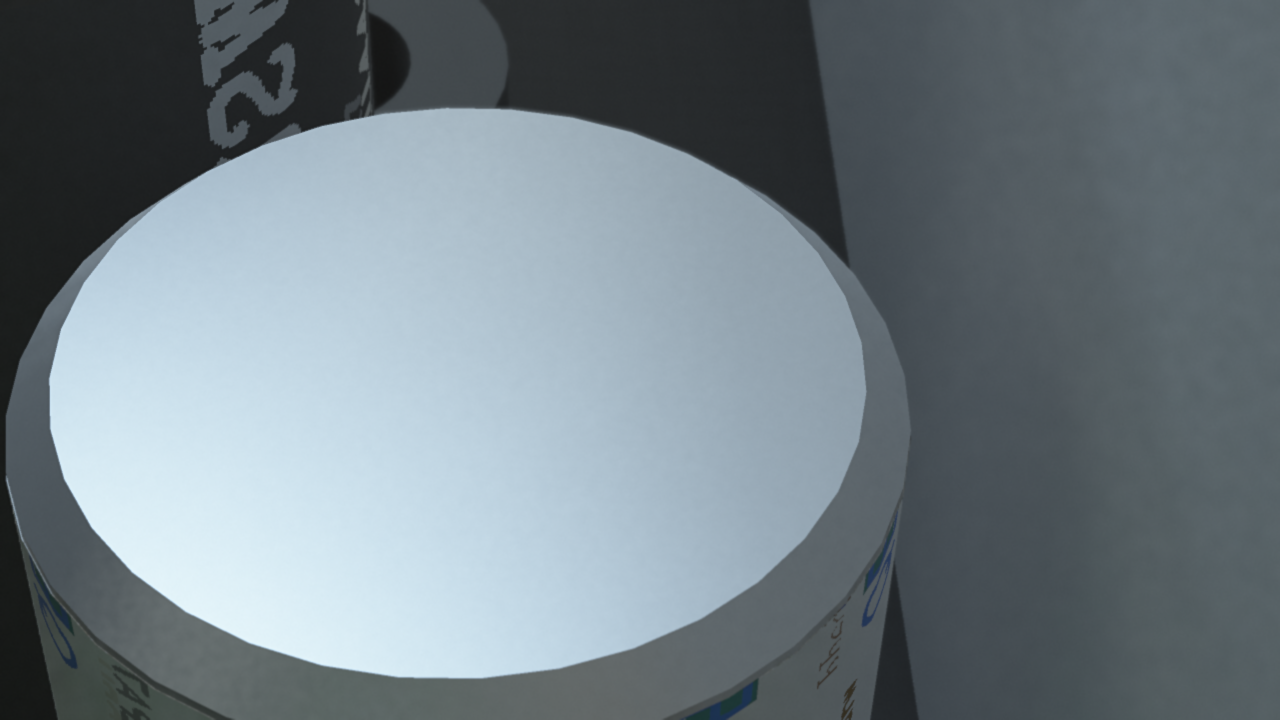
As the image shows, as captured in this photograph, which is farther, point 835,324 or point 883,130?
point 883,130

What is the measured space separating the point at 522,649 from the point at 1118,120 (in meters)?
0.07

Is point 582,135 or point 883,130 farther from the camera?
point 883,130

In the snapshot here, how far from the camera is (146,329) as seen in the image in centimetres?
20.5

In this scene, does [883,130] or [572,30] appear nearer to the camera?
[883,130]

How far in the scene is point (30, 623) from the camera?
28.0 centimetres

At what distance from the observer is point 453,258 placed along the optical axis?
8.34 inches

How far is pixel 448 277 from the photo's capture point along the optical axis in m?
0.21

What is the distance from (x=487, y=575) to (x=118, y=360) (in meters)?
0.04

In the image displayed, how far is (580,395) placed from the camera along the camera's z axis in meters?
0.20

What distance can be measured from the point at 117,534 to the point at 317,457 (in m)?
0.02

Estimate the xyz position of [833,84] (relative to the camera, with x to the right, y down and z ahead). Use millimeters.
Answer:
(31, -44, 396)

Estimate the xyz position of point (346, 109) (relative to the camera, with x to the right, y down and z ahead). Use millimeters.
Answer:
(-32, -27, 268)

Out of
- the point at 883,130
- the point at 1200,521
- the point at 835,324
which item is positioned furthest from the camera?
the point at 883,130

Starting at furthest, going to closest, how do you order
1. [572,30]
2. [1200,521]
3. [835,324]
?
1. [572,30]
2. [835,324]
3. [1200,521]

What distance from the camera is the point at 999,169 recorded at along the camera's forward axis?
0.26 m

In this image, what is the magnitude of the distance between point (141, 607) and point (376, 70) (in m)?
0.22

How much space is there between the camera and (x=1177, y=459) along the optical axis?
19.1 cm

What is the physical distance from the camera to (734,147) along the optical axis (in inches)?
15.66

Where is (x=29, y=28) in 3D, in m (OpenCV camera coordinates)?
(-0.055, -0.030, 0.226)

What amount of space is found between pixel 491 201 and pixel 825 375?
3.5 cm

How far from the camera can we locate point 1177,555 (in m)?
0.19

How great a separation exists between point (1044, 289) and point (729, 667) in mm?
70
